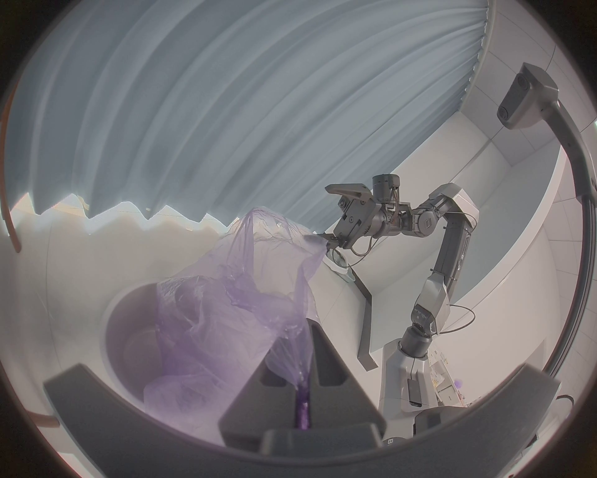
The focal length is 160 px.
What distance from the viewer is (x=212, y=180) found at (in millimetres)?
540

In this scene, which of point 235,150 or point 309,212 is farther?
point 309,212

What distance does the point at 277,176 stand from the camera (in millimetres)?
806

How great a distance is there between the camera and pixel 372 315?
1.363 metres

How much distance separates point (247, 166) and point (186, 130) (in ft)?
1.044

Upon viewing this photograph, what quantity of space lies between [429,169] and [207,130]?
217.1cm

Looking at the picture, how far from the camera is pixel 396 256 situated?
1.718 m

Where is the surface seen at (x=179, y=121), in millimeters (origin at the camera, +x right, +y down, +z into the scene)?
(-323, -321, 310)

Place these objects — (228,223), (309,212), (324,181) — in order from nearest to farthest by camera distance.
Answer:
(228,223)
(324,181)
(309,212)

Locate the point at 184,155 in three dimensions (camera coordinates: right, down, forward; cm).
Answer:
(-36.6, -27.0, 41.3)

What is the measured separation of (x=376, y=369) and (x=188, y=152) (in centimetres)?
154.2

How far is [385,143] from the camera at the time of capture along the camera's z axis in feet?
3.344

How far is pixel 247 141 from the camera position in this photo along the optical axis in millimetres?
486

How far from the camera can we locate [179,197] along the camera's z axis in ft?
1.769

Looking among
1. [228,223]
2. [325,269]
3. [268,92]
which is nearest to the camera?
[268,92]

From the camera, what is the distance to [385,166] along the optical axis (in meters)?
1.363

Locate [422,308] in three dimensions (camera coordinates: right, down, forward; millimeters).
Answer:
(323, 179, 335)

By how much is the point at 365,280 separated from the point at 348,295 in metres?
0.554

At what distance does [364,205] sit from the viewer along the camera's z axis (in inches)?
10.49

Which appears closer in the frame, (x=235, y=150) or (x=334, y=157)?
(x=235, y=150)

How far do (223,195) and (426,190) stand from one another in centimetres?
203.8

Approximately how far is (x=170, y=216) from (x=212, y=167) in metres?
0.300
